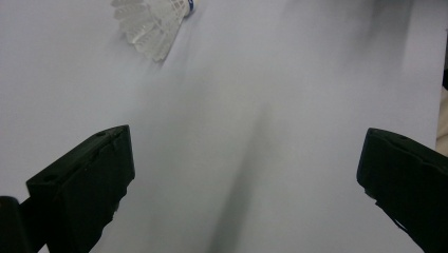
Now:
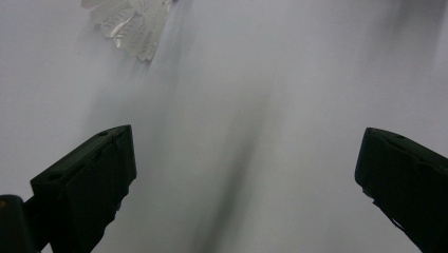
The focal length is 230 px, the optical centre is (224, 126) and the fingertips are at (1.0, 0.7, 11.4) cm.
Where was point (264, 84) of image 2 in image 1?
[258, 84]
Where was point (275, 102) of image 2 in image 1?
[267, 99]
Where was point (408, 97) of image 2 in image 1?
[382, 96]
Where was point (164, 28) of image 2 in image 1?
[176, 38]
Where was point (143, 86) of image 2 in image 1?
[155, 82]
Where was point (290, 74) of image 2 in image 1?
[279, 75]
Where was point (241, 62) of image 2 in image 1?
[238, 65]
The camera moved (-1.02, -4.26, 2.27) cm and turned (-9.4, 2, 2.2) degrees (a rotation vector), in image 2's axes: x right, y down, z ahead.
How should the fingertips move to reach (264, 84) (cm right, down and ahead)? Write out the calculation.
Same point in image 1: (258, 84)
Lens distortion: small
Corrected for the turn = (258, 84) rotated by (9.4, -2, -2.2) degrees = (249, 43)
Shift in y = 43 - 84 = -41 px
Pixels from centre = 43 - 126 = -83 px
Depth = (focal length · move down - pixels from centre · move ahead) / shift = (230 · (-4.26) - (-83) · 2.27) / (-41) = (-979.8 - (-188.41)) / (-41) = -791.39 / (-41) = 19.3 cm
Right of the camera = (x - centre x) · depth / focal length = (264 - 224) · 19.3 / 230 = 3.4 cm
Down from the camera = (y - centre y) · depth / focal length = (84 - 126) · 19.3 / 230 = -3.5 cm
From the fingertips = (right, down, depth) - fingertips = (3.4, -3.5, 19.3) - (1.0, 0.7, 11.4) = (2.4, -4.2, 7.9) cm
Is that point where the fingertips would close? no
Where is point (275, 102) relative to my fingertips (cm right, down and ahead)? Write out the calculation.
Same point in image 1: (267, 99)
Lens distortion: small
Corrected for the turn = (267, 99) rotated by (9.4, -2, -2.2) degrees = (258, 58)
Shift in y = 58 - 102 = -44 px
Pixels from centre = 58 - 126 = -68 px
Depth = (focal length · move down - pixels from centre · move ahead) / shift = (230 · (-4.26) - (-68) · 2.27) / (-44) = (-979.8 - (-154.36)) / (-44) = -825.44 / (-44) = 18.8 cm
Right of the camera = (x - centre x) · depth / focal length = (275 - 224) · 18.8 / 230 = 4.2 cm
Down from the camera = (y - centre y) · depth / focal length = (102 - 126) · 18.8 / 230 = -2.0 cm
From the fingertips = (right, down, depth) - fingertips = (4.2, -2.0, 18.8) - (1.0, 0.7, 11.4) = (3.2, -2.7, 7.4) cm
Is that point where the fingertips would close? no
